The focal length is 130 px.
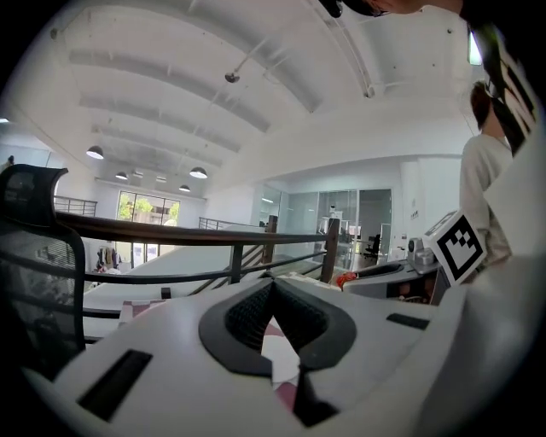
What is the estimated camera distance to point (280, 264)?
971 mm

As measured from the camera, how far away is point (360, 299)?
2.39 inches

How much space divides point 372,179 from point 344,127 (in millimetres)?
1895

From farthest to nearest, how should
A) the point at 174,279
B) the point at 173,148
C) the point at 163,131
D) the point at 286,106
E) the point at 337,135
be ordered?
the point at 173,148, the point at 163,131, the point at 286,106, the point at 337,135, the point at 174,279

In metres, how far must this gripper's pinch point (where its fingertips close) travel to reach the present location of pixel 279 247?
4.634

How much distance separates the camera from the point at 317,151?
2.140 m

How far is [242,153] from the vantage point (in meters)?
3.989

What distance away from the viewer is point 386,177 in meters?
2.647

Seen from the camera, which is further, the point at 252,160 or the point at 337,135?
the point at 252,160

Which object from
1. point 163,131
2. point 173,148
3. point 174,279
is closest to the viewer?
point 174,279

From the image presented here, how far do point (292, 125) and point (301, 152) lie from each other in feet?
2.961

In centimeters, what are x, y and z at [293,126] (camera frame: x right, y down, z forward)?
(49.5, -212.1, 264.3)

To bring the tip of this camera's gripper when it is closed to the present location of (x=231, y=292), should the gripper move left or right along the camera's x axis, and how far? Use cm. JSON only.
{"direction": "left", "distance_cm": 3.4}

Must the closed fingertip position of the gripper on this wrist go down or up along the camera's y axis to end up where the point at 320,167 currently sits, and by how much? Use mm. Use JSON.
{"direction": "up", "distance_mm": 938}

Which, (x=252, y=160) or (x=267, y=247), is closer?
(x=267, y=247)

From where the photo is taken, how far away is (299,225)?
4376 mm

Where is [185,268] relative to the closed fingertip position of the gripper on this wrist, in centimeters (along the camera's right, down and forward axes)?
(-129.3, 71.6, 152.2)

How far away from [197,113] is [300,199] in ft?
13.375

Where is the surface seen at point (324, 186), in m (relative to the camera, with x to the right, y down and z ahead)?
(1.648, -0.954, 3.808)

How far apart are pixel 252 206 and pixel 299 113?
270.5cm

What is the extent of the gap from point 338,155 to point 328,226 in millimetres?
1175

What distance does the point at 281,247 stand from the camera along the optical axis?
15.010 ft

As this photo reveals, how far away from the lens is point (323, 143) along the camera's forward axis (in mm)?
2066

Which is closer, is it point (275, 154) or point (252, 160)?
point (275, 154)

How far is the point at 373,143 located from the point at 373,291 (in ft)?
7.453

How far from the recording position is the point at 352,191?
11.041ft

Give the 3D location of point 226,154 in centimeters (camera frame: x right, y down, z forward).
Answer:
(-165.6, -229.4, 427.8)
